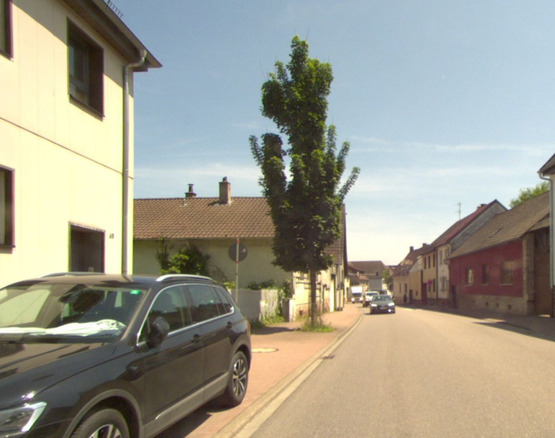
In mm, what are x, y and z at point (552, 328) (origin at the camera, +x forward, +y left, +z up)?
(14529, -10516, -4073)

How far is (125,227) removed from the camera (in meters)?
10.4

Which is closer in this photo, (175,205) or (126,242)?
(126,242)

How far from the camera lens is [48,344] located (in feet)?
13.6

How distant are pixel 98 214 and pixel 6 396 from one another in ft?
22.0

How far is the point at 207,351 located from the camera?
490 cm

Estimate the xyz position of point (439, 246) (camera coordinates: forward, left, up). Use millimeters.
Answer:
(42639, -16485, -2590)

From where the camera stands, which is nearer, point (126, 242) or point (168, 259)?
point (126, 242)

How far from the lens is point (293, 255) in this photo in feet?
49.4

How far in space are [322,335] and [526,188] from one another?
152 feet

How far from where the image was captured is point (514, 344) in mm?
11187

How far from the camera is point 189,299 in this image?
5.11 meters

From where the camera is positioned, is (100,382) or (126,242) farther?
(126,242)

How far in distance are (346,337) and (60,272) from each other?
358 inches

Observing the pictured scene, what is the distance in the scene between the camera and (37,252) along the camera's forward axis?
311 inches

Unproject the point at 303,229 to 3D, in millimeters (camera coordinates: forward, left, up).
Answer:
(15231, -972, -363)

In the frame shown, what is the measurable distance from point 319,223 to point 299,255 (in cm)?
128

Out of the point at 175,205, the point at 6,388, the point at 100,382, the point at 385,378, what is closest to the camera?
the point at 6,388

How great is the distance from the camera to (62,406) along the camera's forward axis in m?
2.96

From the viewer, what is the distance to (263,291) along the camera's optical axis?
1977cm

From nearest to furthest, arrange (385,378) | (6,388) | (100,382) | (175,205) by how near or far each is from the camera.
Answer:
(6,388) → (100,382) → (385,378) → (175,205)

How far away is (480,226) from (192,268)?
93.7 ft

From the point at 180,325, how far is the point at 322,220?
1057 centimetres
